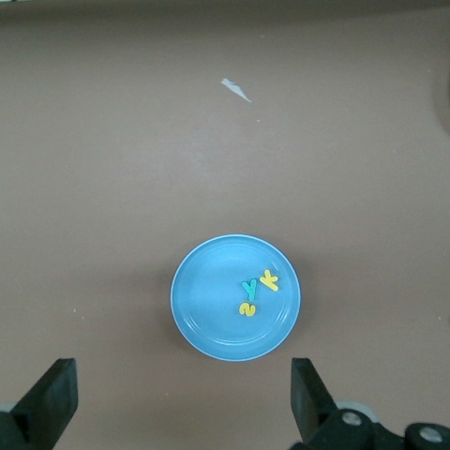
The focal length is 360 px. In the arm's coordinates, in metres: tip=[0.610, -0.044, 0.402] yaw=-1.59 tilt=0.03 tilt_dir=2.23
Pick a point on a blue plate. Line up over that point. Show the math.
Blue plate: pixel (205, 300)
Spot straight below the gripper: (207, 243)
Gap right in the image ≈ -0.004 m
Gap up in the image ≈ -0.092 m
Image right, in the arm's axes = (cos(yaw), sin(yaw)) = (cos(-1.59), sin(-1.59)) = (-0.019, -1.000)
Image up, in the arm's axes = (-sin(yaw), cos(yaw)) = (1.000, -0.019)
Move = gap right · image right + gap up · image up = -0.004 · (-0.019, -1.000) + (-0.092) · (1.000, -0.019) = (-0.092, 0.006) m
New position = tip + move = (0.610, -0.044) + (-0.092, 0.006) = (0.518, -0.038) m
Distance to move = √((-0.092)² + 0.006²) = 0.092 m
Already lined up (within 0.02 m)? 0.092 ≥ 0.02, so no
